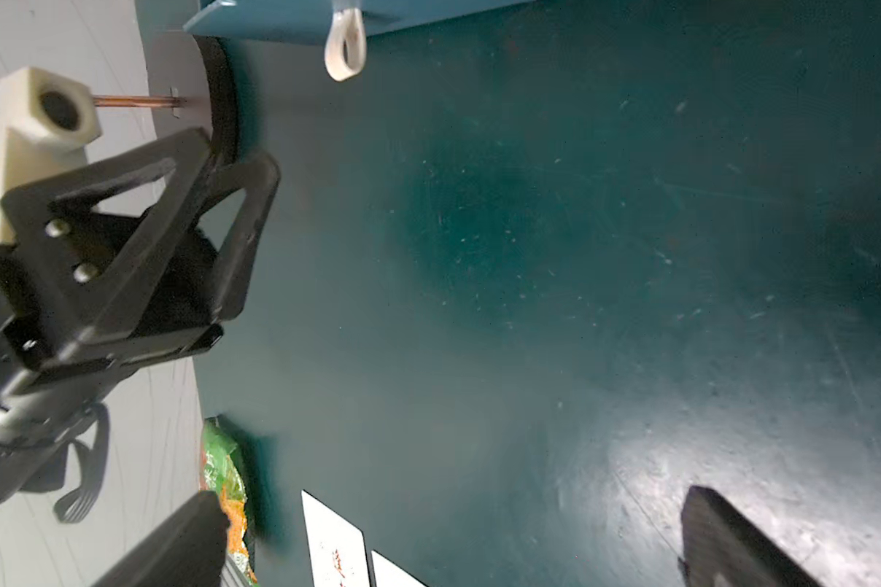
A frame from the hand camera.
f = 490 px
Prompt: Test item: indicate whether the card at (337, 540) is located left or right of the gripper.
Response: left

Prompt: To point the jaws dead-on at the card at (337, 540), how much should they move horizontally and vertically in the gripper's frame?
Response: left 0.076 meters, then down 0.250 meters

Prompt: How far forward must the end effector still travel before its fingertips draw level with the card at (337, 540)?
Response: around 0.166 meters

